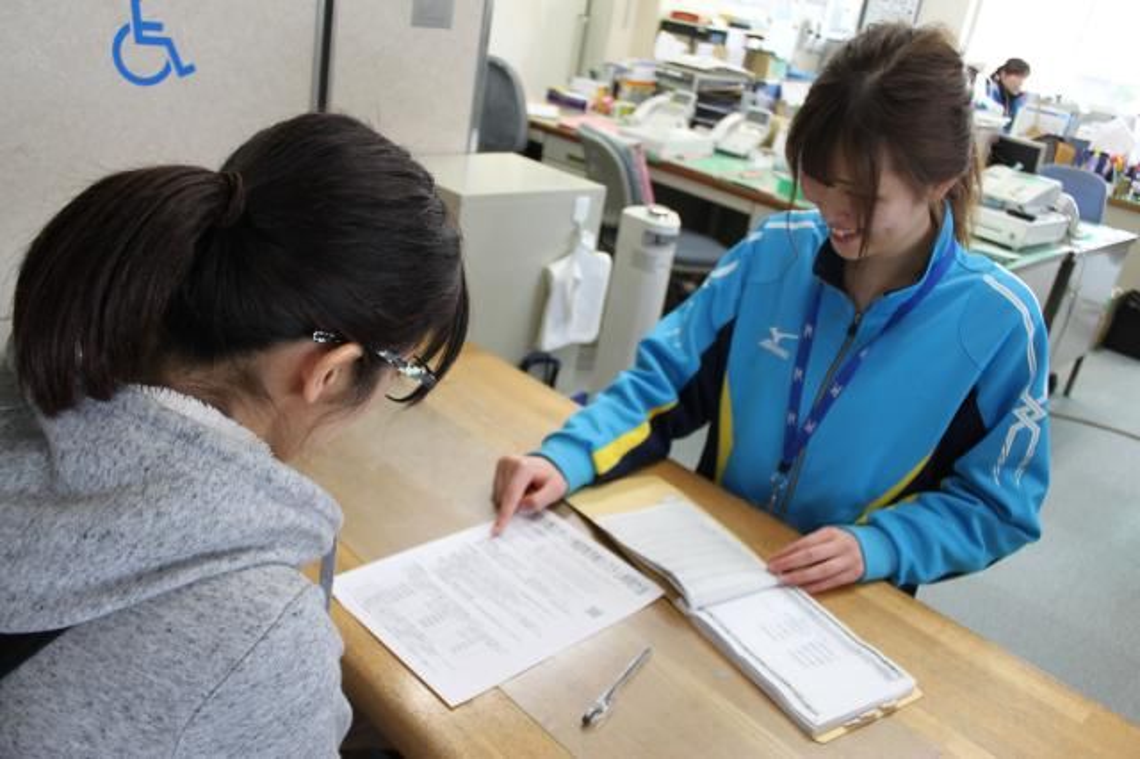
Of the eyeglasses at (394, 362) and the lanyard at (839, 380), which sits deeper in the scene?
lanyard
Camera-to-printed document at (490, 603) range, in m? Leave out the unit.
1.33
depth of the surface at (939, 339)
In m, please. Leave out the unit.
1.52
What's the length of the vector from the open binder at (752, 610) to the lanyard at (839, 380), in m? Leave out the unit.
0.32
distance camera the open binder at (752, 610)
In m, please. Leave out the unit.
1.37
The surface at (806, 487): more than 0.7 m from the lens or not? Return a boolean.
True
As seen in the photo, which lies farther from the camera: the surface at (497, 321) or the surface at (902, 289)?
surface at (497, 321)
